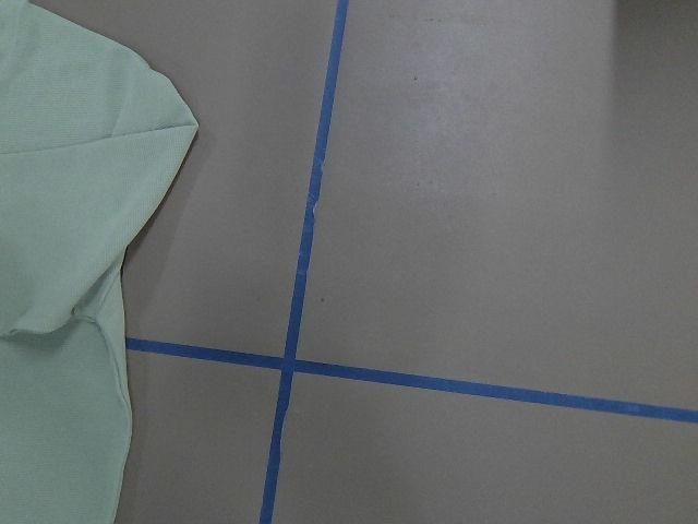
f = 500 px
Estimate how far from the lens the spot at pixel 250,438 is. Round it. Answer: Around 41 centimeters.
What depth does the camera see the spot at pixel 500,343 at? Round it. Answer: Around 42 centimeters.
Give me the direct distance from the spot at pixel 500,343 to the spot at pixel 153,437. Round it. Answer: Around 30 centimeters.
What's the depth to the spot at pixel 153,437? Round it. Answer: Around 42 centimeters.
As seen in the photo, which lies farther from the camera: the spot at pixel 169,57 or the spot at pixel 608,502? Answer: The spot at pixel 169,57.
